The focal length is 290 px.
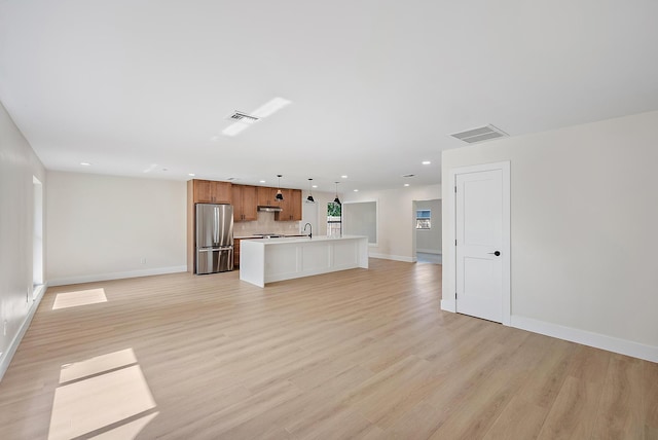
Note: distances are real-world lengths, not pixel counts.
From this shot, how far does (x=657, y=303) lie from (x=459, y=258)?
1.92 metres

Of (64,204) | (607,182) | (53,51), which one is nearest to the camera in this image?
(53,51)

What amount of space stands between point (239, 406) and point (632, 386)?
3.22 meters

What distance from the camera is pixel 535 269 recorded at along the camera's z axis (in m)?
3.51

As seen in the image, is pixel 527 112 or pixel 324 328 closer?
pixel 527 112

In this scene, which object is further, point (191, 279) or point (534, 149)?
point (191, 279)

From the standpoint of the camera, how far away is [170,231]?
7.41 metres

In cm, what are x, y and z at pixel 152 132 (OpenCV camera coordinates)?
(-211, -105, 341)

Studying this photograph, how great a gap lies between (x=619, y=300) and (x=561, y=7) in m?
3.07

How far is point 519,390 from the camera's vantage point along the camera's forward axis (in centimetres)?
232

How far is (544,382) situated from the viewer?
243cm

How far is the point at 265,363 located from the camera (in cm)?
273

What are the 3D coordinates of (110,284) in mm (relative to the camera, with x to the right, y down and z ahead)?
(-4680, 1376, 6113)

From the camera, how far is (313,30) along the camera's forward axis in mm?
1608

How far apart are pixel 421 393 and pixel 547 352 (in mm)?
1709

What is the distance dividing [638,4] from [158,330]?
4.87 m

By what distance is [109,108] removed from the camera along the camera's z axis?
8.87 ft

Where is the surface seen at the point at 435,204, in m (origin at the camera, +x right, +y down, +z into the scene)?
(4.35, -0.65, 11.66)

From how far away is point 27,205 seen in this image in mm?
3787

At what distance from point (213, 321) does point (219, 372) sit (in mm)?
1390

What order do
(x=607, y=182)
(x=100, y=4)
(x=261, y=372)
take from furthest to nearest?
(x=607, y=182), (x=261, y=372), (x=100, y=4)

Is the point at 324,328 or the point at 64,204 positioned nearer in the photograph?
the point at 324,328

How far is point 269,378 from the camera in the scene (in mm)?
2465
